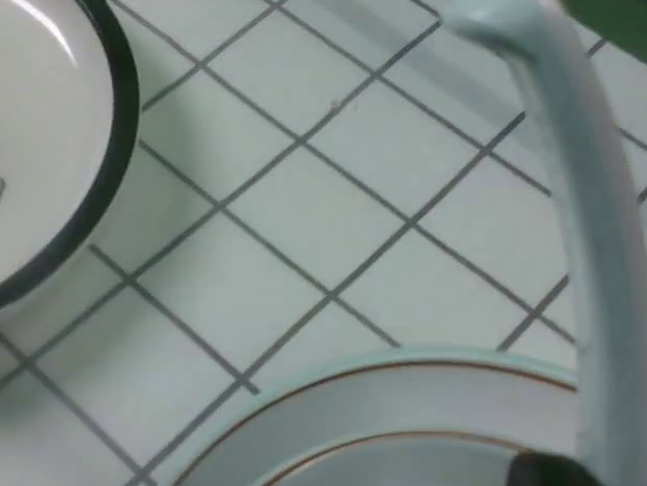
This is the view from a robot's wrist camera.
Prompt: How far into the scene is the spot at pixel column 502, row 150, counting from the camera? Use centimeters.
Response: 32.3

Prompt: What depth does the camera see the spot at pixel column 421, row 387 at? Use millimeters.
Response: 253

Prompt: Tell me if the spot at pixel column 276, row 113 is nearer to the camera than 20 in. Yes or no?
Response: yes

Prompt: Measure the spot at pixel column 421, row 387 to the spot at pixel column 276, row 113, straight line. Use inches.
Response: 4.6

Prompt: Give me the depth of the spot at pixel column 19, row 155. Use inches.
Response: 11.5

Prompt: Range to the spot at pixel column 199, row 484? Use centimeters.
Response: 22.9

